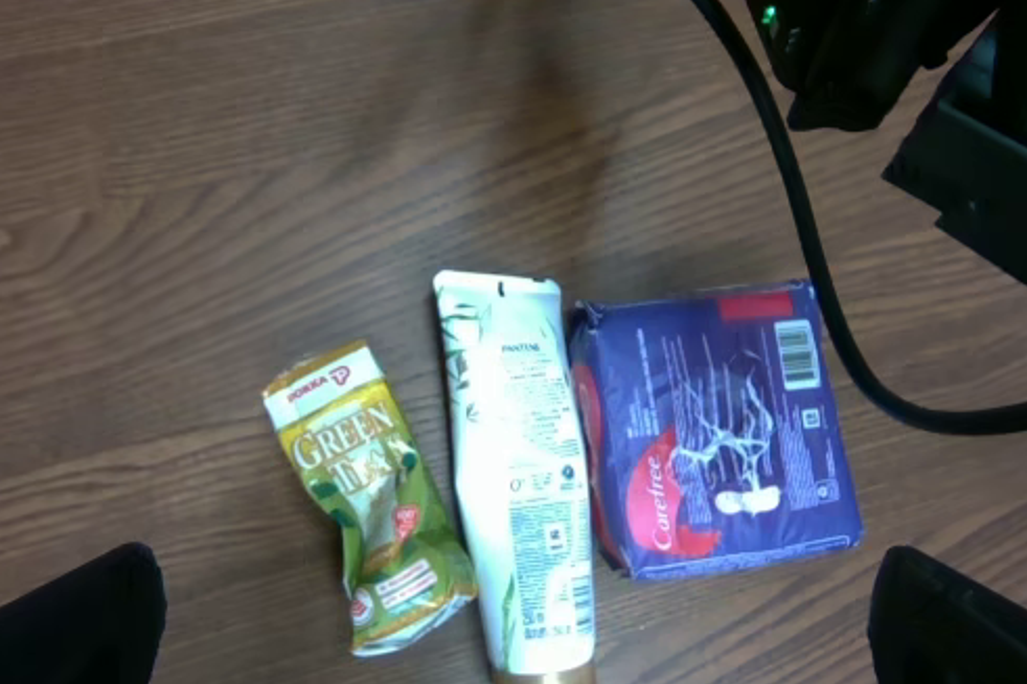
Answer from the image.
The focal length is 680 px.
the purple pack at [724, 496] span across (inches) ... 4.5
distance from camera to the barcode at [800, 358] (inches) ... 12.5
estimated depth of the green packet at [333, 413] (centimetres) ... 30.1
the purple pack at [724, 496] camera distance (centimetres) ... 30.3
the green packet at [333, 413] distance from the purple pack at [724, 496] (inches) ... 7.0
